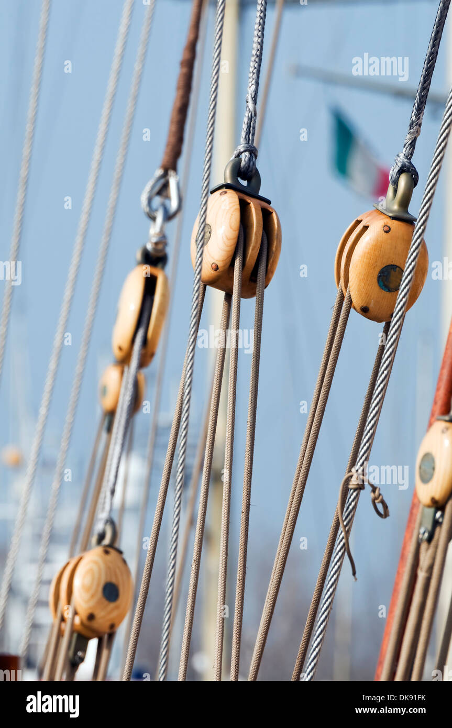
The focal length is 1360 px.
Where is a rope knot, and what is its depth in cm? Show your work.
Location: (376, 499)
Opposite edges: (354, 580), (363, 470)
Size in pixels = √((363 - 354)² + (580 - 470)²) = 110 px
Real size ≈ 15.0 cm
Depth = focal length · real size / size in pixels = 1360 · 15.0 / 110 = 185.5 cm
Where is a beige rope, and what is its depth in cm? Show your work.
Location: (228, 454)
Opposite edges: (217, 680), (242, 229)
Size in pixels = √((242 - 217)² + (680 - 229)²) = 452 px
Real size ≈ 65.0 cm
Depth = focal length · real size / size in pixels = 1360 · 65.0 / 452 = 195.6 cm
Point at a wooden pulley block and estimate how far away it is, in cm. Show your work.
Location: (379, 257)
Opposite edges: (366, 317), (401, 175)
Size in pixels = √((401 - 366)² + (317 - 175)²) = 146 px
Real size ≈ 20.6 cm
Depth = focal length · real size / size in pixels = 1360 · 20.6 / 146 = 191.9 cm
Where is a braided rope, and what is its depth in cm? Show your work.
Location: (249, 467)
Opposite edges: (234, 679), (263, 234)
Size in pixels = √((263 - 234)² + (679 - 234)²) = 446 px
Real size ≈ 63.9 cm
Depth = focal length · real size / size in pixels = 1360 · 63.9 / 446 = 194.9 cm
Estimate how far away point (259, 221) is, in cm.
200.3
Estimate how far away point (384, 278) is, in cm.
192.9
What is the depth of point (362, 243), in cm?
193.0
